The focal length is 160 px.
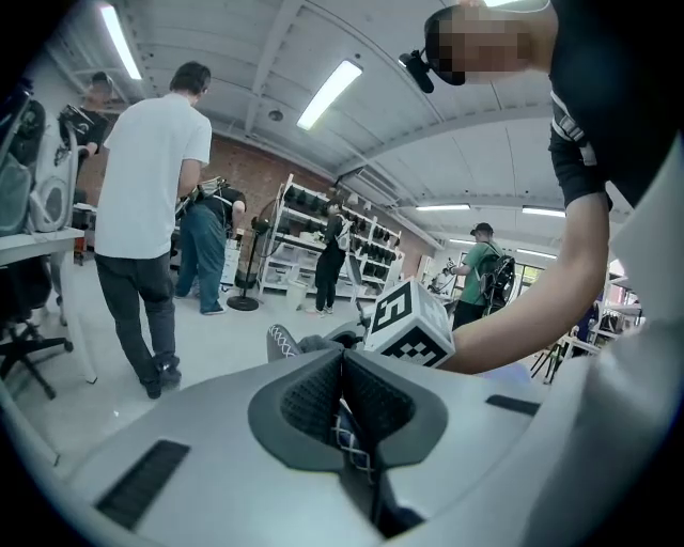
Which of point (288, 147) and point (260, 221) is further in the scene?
point (288, 147)

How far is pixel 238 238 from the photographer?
2.45 metres

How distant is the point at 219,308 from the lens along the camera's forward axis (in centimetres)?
155.3

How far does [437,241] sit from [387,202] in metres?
2.86

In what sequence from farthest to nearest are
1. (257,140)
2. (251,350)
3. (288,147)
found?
(288,147) → (257,140) → (251,350)

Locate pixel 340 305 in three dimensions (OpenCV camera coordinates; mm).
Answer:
(-32, 655, 3286)

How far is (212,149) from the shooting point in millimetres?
2030

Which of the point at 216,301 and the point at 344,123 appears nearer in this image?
the point at 216,301

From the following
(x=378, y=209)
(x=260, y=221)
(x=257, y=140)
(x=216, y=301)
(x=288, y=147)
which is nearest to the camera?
(x=216, y=301)

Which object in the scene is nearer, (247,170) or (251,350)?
(251,350)

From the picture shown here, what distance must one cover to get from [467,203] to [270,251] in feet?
12.60

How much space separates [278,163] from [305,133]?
32.16 inches

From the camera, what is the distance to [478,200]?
2.68 metres

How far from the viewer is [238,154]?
2.34 meters

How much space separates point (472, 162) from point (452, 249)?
3.87 metres

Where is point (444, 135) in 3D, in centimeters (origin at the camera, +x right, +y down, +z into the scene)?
(132.1, -179.3, 150.6)

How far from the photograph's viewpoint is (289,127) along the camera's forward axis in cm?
227.1

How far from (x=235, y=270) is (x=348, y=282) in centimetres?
231.0

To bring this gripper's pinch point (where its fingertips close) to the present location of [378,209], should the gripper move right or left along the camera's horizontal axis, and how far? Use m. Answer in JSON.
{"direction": "right", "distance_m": 1.036}

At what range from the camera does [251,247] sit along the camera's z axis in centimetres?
288.1

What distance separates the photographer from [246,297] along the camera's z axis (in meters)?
2.10

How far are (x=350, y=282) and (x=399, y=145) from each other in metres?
2.81

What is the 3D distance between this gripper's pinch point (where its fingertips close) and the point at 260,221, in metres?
2.12

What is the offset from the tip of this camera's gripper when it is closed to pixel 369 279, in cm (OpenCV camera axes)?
(68.2, 10.2, 393.6)

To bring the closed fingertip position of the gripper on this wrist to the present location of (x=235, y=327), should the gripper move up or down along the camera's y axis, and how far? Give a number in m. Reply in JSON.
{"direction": "down", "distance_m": 0.501}

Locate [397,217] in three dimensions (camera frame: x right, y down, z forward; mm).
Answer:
(1660, -1688, 4600)

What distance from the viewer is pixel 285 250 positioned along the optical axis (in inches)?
102.38
